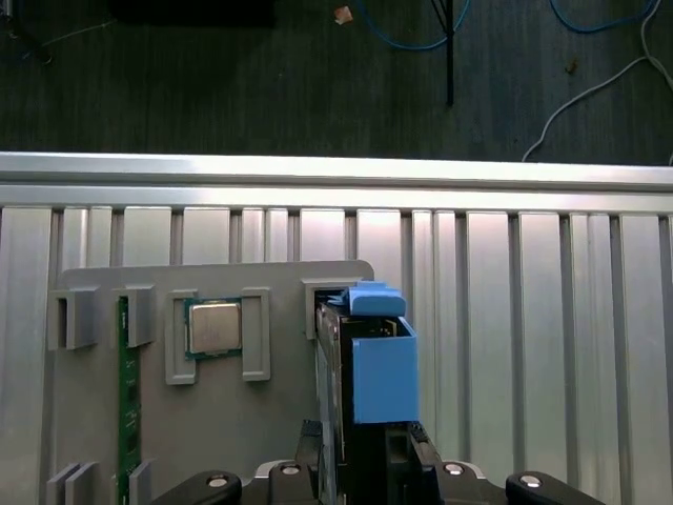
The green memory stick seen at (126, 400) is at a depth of 242 mm.
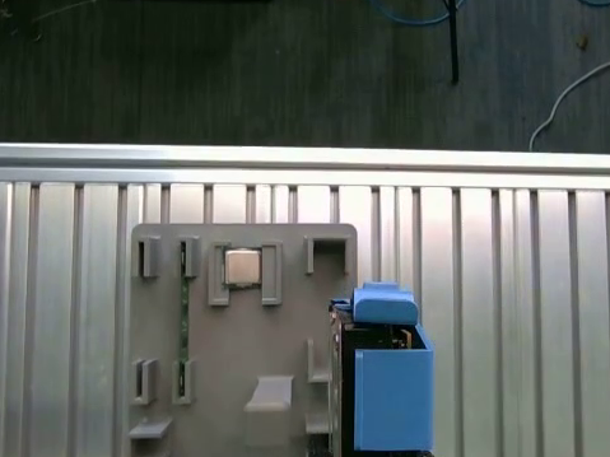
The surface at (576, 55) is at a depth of 1363 mm.
